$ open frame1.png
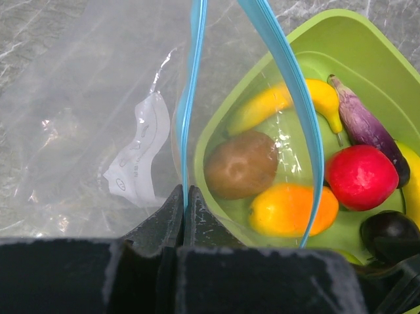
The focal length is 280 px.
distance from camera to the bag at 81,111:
306 millimetres
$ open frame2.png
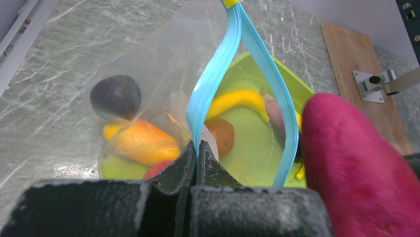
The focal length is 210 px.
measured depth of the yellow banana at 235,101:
417 millimetres
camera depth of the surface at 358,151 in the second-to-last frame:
324 millimetres
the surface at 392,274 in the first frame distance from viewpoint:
207 millimetres
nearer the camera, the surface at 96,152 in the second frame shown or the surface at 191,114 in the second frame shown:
the surface at 191,114 in the second frame shown
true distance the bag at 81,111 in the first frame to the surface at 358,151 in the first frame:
313 millimetres
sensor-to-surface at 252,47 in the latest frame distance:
163 millimetres
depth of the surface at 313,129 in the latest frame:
106 millimetres
